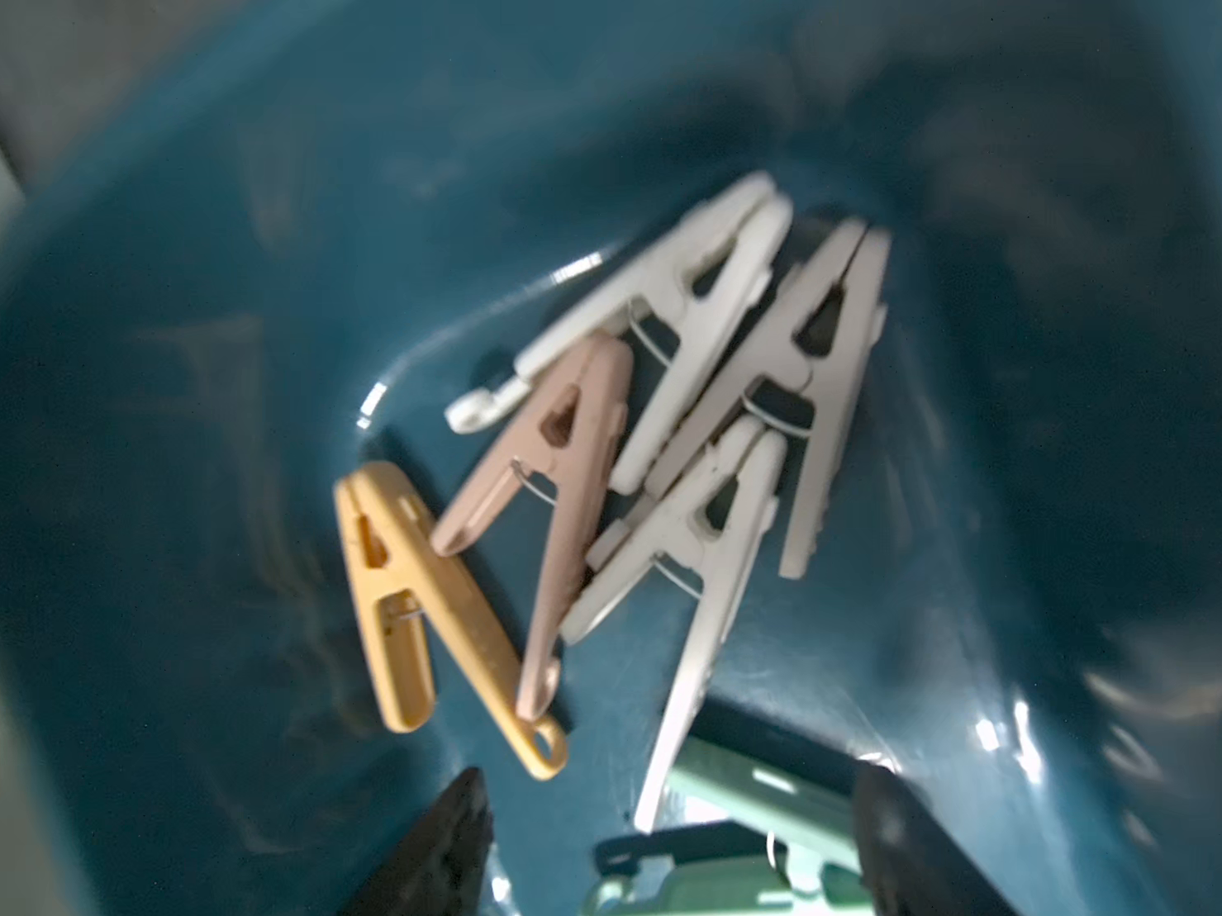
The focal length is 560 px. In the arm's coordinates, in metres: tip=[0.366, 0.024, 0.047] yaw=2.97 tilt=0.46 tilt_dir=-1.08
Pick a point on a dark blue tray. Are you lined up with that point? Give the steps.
Dark blue tray: pixel (184, 429)
Going straight down, the gripper lands at: (690, 737)
Gap right in the picture ~ -0.092 m
Gap up in the picture ~ 0.058 m
Picture right, in the arm's axes = (cos(yaw), sin(yaw)) = (cos(2.97), sin(2.97)) = (-0.985, 0.171)
Picture up, in the arm's axes = (-sin(yaw), cos(yaw)) = (-0.171, -0.985)
Move = gap right * picture right + gap up * picture up = -0.092 * (-0.985, 0.171) + 0.058 * (-0.171, -0.985) = (0.081, -0.073) m
Goal = tip + move = (0.366, 0.024) + (0.081, -0.073) = (0.447, -0.049) m
Distance to move = sqrt(0.081**2 + (-0.073)**2) = 0.109 m
Lined up (within 0.02 m)? 0.109 >= 0.02, so no
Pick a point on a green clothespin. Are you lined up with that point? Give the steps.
Green clothespin: pixel (734, 896)
Going straight down, the gripper lands at: (690, 737)
Gap right in the picture ~ 0.008 m
Gap up in the picture ~ -0.034 m
Picture right, in the arm's axes = (cos(yaw), sin(yaw)) = (cos(2.97), sin(2.97)) = (-0.985, 0.171)
Picture up, in the arm's axes = (-sin(yaw), cos(yaw)) = (-0.171, -0.985)
Move = gap right * picture right + gap up * picture up = 0.008 * (-0.985, 0.171) + (-0.034) * (-0.171, -0.985) = (-0.002, 0.035) m
Goal = tip + move = (0.366, 0.024) + (-0.002, 0.035) = (0.364, 0.059) m
Distance to move = sqrt((-0.002)**2 + 0.035**2) = 0.035 m
Lined up (within 0.02 m)? 0.035 >= 0.02, so no
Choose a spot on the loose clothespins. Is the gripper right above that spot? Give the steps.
Loose clothespins: pixel (725, 291)
Going straight down, the gripper lands at: (690, 737)
Gap right in the picture ~ 0.006 m
Gap up in the picture ~ 0.082 m
Picture right, in the arm's axes = (cos(yaw), sin(yaw)) = (cos(2.97), sin(2.97)) = (-0.985, 0.171)
Picture up, in the arm's axes = (-sin(yaw), cos(yaw)) = (-0.171, -0.985)
Move = gap right * picture right + gap up * picture up = 0.006 * (-0.985, 0.171) + 0.082 * (-0.171, -0.985) = (-0.020, -0.080) m
Goal = tip + move = (0.366, 0.024) + (-0.020, -0.080) = (0.346, -0.056) m
Distance to move = sqrt((-0.020)**2 + (-0.080)**2) = 0.082 m
Lined up (within 0.02 m)? 0.082 >= 0.02, so no
